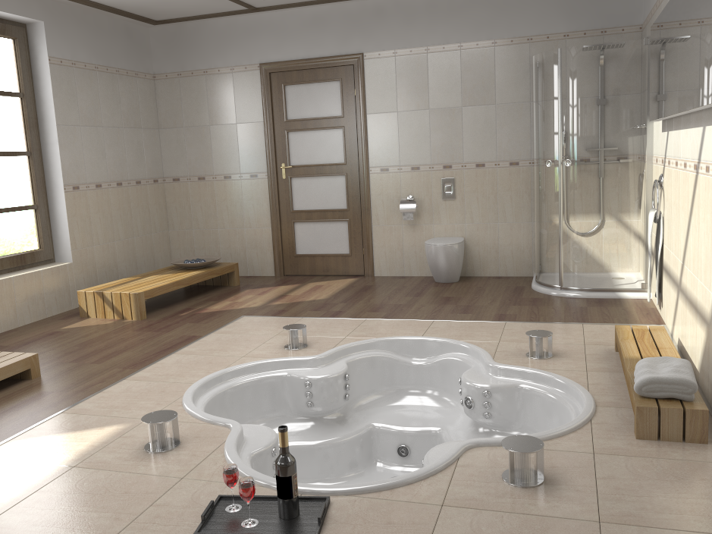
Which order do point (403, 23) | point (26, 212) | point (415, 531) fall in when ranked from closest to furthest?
point (415, 531)
point (26, 212)
point (403, 23)

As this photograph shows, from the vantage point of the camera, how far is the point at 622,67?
4.88 meters

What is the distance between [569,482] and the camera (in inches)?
93.6

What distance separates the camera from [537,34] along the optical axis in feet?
19.1

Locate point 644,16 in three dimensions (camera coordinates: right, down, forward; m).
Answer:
(2.33, -2.02, 5.40)

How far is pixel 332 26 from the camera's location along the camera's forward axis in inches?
250

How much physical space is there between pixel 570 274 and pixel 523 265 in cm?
94

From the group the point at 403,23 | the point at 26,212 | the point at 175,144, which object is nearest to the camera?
the point at 26,212

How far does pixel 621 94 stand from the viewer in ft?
16.1

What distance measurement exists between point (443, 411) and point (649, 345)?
4.16ft

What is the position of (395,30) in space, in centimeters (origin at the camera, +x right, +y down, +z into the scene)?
(36, -218, 618)

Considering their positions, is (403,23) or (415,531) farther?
(403,23)

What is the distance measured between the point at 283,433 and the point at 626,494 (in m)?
1.18

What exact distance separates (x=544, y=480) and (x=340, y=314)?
112 inches

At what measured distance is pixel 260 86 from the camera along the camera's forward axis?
6658 millimetres

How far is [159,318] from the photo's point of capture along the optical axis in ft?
17.4

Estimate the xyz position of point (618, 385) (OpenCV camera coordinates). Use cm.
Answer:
(129, 58, 330)

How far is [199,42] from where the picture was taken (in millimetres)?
6776

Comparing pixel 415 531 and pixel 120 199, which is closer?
pixel 415 531

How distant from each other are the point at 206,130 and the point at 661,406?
5435mm

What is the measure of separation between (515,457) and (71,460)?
1.79 meters

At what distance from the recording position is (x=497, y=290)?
5649mm

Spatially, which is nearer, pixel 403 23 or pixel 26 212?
pixel 26 212
